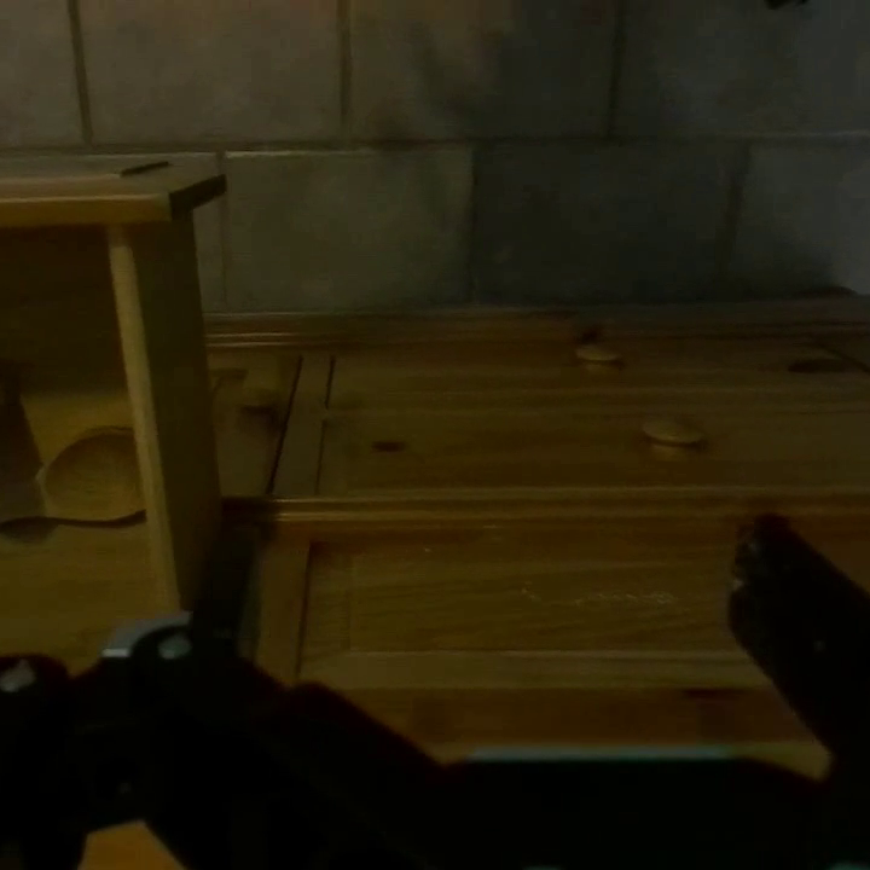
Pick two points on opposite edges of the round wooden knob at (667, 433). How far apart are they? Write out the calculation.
Real span ≈ 4.8 cm
Endpoints: (643, 433), (705, 433)
Span in pixels = 705 - 643 = 62 px
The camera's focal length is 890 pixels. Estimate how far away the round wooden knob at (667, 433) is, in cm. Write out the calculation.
Distance = focal length * real span / span in pixels = 890 * 4.8 / 62 = 68.9 cm
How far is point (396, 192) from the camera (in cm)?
106.5
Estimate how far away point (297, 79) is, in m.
1.02
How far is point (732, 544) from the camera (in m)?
0.53
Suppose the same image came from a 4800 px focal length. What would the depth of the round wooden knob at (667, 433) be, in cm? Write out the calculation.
Distance = focal length * real span / span in pixels = 4800 * 4.8 / 62 = 371.6 cm
